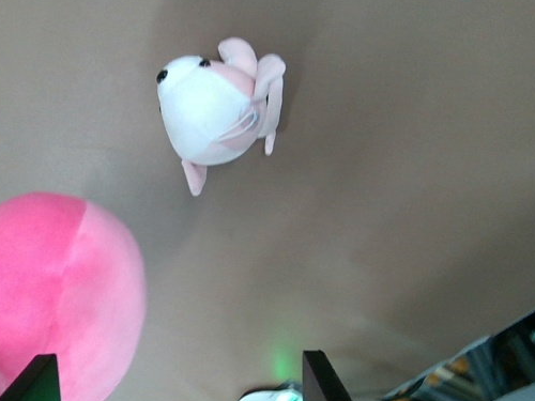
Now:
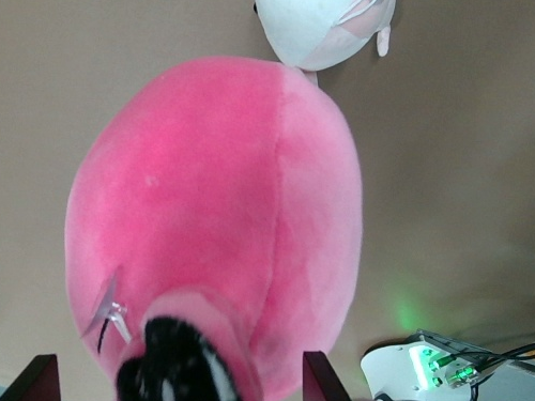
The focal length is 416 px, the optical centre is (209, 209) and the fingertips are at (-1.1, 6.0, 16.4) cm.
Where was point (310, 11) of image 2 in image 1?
[197, 127]
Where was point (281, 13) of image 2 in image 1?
[176, 122]
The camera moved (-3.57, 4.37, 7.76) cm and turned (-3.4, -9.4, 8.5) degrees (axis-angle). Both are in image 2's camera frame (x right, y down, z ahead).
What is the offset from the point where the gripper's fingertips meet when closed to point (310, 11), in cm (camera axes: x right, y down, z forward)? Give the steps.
Same point in image 1: (197, 127)
Lens distortion: small
Corrected for the turn = (197, 127) rotated by (3.4, 9.4, -8.5) degrees = (251, 98)
Shift in y = 98 - 11 = 87 px
Pixels from centre = 98 - 209 = -111 px
Depth = (focal length * move down - pixels from centre * move ahead) / shift = (416 * 4.37 - (-111) * 7.76) / 87 = (1817.92 - (-861.36)) / 87 = 2679.28 / 87 = 30.8 cm
Right of the camera ~ 7.6 cm
Down from the camera ~ -14.8 cm
Offset = (right, down, depth) - fingertips = (7.6, -14.8, 30.8) - (-1.1, 6.0, 16.4) = (8.7, -20.8, 14.4) cm
Between the fingers? no
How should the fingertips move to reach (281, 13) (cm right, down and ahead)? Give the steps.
Same point in image 1: (176, 122)
Lens distortion: small
Corrected for the turn = (176, 122) rotated by (3.4, 9.4, -8.5) degrees = (230, 97)
Shift in y = 97 - 13 = 84 px
Pixels from centre = 97 - 209 = -112 px
Depth = (focal length * move down - pixels from centre * move ahead) / shift = (416 * 4.37 - (-112) * 7.76) / 84 = (1817.92 - (-869.12)) / 84 = 2687.04 / 84 = 32.0 cm
Right of the camera ~ 5.7 cm
Down from the camera ~ -15.2 cm
Offset = (right, down, depth) - fingertips = (5.7, -15.2, 32.0) - (-1.1, 6.0, 16.4) = (6.8, -21.2, 15.6) cm
Between the fingers? no
